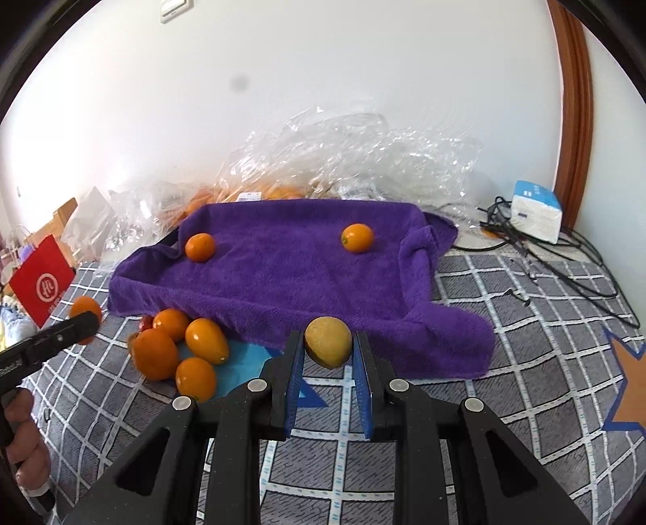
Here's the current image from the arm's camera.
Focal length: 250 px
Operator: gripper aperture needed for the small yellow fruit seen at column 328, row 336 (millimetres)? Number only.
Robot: 21
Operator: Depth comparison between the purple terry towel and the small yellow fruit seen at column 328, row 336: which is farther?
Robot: purple terry towel
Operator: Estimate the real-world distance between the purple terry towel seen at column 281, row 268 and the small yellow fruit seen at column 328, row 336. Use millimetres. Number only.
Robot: 165
